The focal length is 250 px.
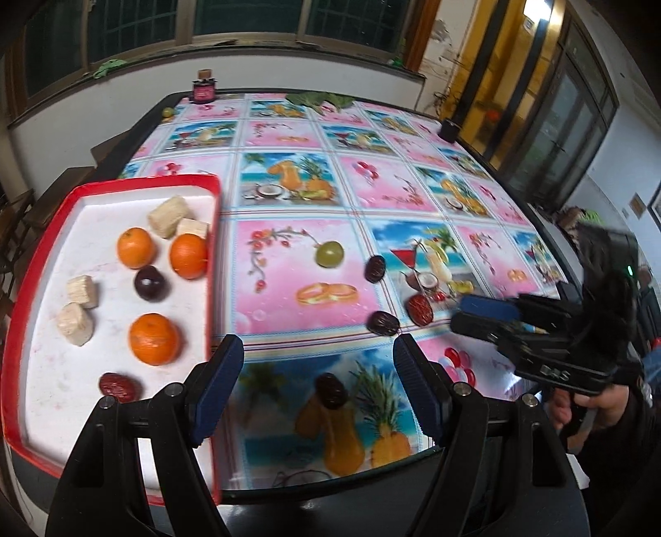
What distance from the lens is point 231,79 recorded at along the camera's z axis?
98.7 cm

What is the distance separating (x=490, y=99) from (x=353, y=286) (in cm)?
173.8

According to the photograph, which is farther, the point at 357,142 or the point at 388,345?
the point at 357,142

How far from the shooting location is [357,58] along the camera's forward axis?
1.015 m

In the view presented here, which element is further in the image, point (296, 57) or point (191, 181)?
point (296, 57)

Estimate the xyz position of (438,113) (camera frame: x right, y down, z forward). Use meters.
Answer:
(0.826, -1.069, 1.349)

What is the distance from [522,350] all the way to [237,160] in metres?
0.387

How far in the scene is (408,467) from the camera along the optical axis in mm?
136

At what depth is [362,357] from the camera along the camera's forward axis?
19.0cm

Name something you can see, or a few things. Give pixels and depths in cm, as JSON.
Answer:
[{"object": "dark plum", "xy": [151, 282], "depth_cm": 16.7}, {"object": "red-rimmed white tray", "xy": [211, 264], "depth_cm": 18.4}, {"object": "black box", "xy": [449, 129], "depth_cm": 56.3}, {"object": "red date", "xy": [119, 386], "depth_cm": 11.7}, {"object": "green fruit", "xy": [167, 112], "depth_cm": 41.1}, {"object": "small dark jar", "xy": [203, 90], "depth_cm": 45.5}]

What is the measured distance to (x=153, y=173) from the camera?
290mm

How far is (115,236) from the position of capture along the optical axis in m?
0.204

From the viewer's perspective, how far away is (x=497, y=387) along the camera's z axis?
0.184m

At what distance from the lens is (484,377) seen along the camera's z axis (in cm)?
18.9

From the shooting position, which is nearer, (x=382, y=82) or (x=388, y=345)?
(x=388, y=345)

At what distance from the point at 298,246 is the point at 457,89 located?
1753 millimetres

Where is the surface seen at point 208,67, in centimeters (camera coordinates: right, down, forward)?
(-55.7, -103.3, 89.3)

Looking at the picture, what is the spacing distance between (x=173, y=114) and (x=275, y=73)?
2.971 feet
